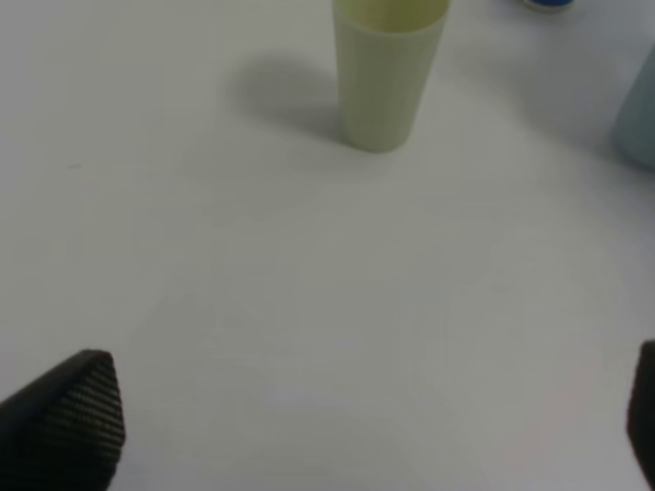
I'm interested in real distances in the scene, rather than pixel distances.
Distance (the spot at (325,155), the spot at (189,371))	187 mm
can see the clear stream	NO
measured depth of the spot at (574,211)	419 mm
the pale green cup near (388,72) distance from viewpoint	377 mm
